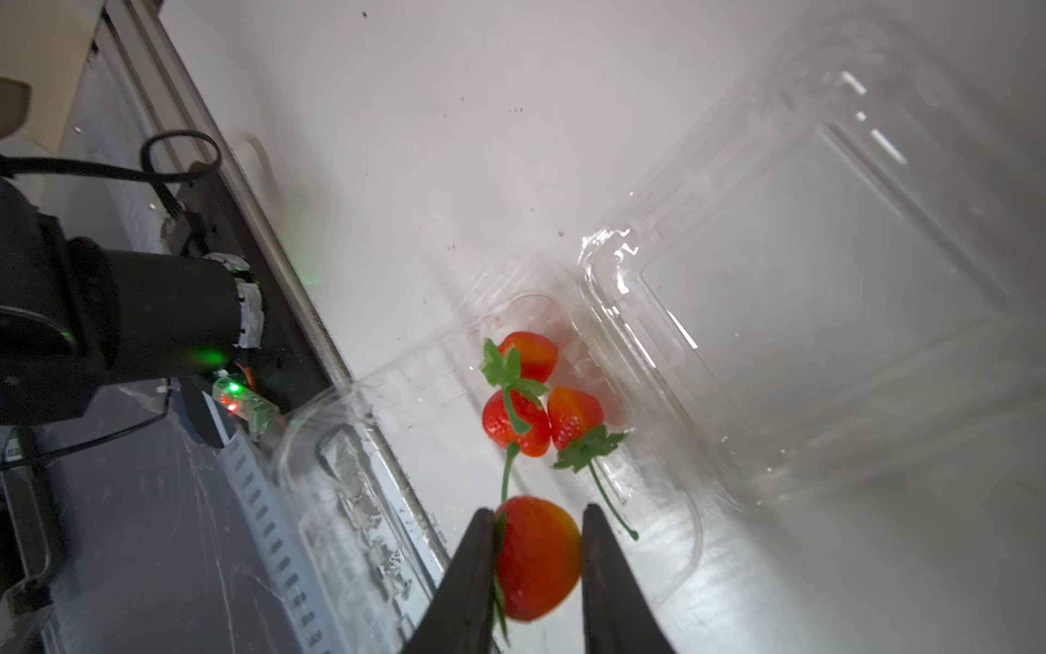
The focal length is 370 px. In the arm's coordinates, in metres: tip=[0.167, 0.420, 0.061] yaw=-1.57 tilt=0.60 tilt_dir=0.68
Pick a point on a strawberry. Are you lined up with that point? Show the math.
Strawberry: pixel (537, 560)
Going straight down, the gripper lands at: (525, 533)
Offset right in the image ≈ 0.008 m
Offset up in the image ≈ 0.002 m
Image right, in the arm's axes = (cos(yaw), sin(yaw)) = (cos(-1.57), sin(-1.57)) = (0.001, -1.000)
Image up, in the arm's axes = (-sin(yaw), cos(yaw)) = (1.000, 0.001)
Move = offset right × image right + offset up × image up = 0.008 × (0.001, -1.000) + 0.002 × (1.000, 0.001) = (0.002, -0.008) m
Target = tip + move = (0.167, 0.420) + (0.002, -0.008) = (0.169, 0.412) m
Length of the move = √(0.002² + (-0.008)²) = 0.008 m
Lined up (within 0.02 m)? 0.008 < 0.02, so yes
